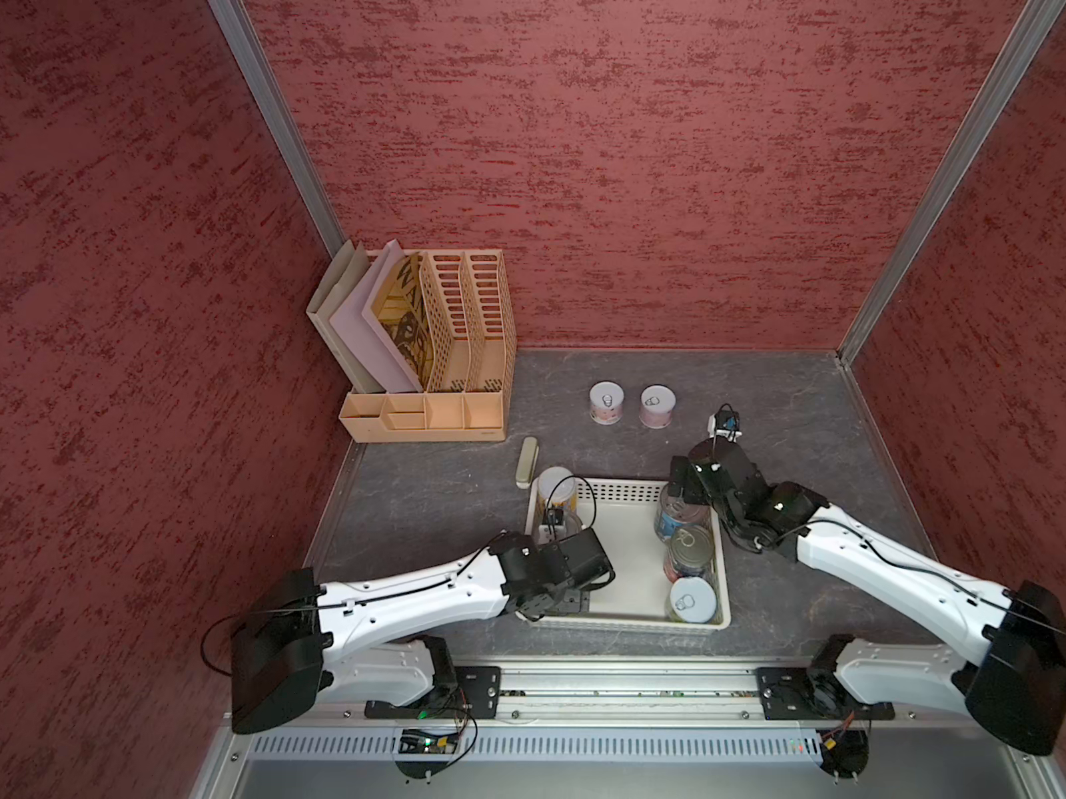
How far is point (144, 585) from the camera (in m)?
0.60
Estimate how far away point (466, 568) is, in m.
0.52
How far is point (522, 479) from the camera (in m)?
0.97
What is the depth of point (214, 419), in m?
0.71
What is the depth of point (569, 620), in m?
0.78
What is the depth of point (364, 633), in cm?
43.6
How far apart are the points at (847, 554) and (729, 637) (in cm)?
38.9
